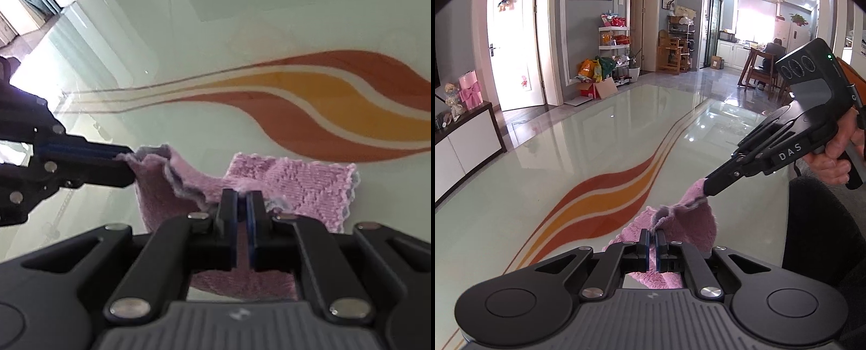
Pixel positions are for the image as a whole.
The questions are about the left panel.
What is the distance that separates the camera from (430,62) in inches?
10.95

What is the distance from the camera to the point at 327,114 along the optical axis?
0.30 metres

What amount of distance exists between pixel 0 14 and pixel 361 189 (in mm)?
2917

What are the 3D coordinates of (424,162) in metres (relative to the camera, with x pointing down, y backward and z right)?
(-0.005, -0.241, 0.150)

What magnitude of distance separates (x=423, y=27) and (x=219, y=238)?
12.79 inches

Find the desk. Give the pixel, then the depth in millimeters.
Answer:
(389, 1), 338 millimeters

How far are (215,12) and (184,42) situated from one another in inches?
2.47

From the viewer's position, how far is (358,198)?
253mm

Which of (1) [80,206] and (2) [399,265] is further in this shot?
(1) [80,206]

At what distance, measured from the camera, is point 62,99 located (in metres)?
0.53

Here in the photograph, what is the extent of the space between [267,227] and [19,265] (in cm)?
6.4

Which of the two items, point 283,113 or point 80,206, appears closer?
point 283,113

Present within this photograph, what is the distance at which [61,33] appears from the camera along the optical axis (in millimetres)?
700

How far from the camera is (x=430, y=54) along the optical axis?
28.2 centimetres

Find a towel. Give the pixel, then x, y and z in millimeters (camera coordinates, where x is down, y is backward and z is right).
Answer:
(288,183), at (5, -225, 44)

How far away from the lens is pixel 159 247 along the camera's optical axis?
0.08 metres

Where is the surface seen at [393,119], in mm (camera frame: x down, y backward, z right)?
(-40, -270, 141)

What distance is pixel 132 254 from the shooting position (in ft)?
0.28

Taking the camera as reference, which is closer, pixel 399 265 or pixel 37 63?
pixel 399 265
